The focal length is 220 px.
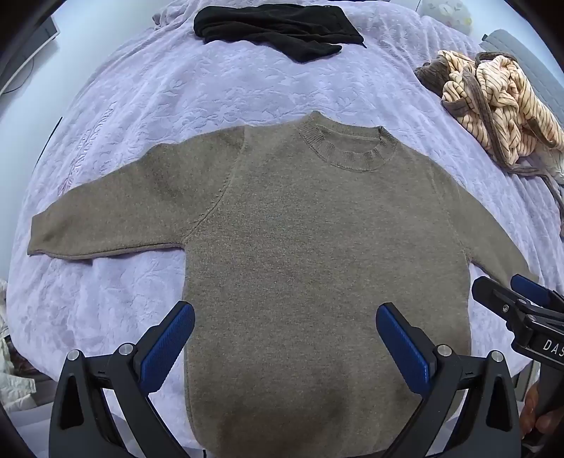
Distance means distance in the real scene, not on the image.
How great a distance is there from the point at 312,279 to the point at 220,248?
0.351ft

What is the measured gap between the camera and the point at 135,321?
0.214m

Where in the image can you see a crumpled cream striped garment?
(500, 105)

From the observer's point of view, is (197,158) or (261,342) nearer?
(261,342)

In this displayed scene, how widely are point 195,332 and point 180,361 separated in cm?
4.8

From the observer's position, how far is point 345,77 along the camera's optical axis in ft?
1.162

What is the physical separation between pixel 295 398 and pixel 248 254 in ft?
0.570

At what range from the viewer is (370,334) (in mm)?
224

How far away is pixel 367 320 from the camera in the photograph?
0.228m

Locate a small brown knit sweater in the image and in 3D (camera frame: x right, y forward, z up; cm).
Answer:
(317, 240), at (4.0, 24.8, 0.0)

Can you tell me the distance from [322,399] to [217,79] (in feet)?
1.750

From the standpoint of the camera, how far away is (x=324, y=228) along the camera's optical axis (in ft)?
0.829

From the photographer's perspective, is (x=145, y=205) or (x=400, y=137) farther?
(x=400, y=137)

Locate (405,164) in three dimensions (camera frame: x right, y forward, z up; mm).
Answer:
(192, 287, 119)

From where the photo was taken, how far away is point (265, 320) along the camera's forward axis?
8.73 inches

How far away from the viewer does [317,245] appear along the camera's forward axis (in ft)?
0.807

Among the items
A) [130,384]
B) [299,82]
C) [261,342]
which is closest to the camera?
[130,384]

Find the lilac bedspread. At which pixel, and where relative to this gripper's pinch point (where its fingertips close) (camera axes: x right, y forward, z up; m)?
(211, 92), offset (-0.128, 0.179, 0.300)

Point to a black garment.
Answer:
(278,28)

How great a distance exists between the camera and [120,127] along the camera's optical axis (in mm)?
271

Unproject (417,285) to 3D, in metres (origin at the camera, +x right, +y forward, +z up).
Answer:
(0.177, 0.242, -0.060)
